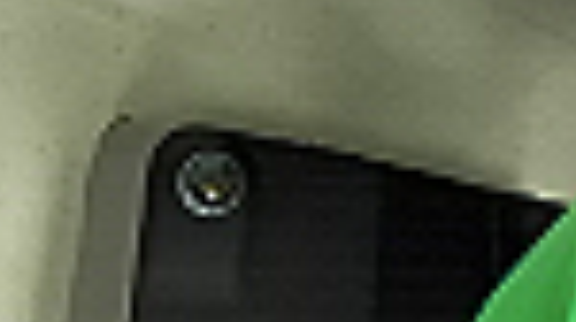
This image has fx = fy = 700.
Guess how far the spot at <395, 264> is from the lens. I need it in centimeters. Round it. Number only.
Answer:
70
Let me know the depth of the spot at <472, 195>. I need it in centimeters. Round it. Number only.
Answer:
78
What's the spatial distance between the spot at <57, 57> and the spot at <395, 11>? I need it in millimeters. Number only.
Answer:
485
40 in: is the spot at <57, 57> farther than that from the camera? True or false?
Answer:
False.
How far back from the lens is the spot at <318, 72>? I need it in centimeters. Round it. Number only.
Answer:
99
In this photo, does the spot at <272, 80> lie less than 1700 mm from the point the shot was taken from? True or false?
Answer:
True.
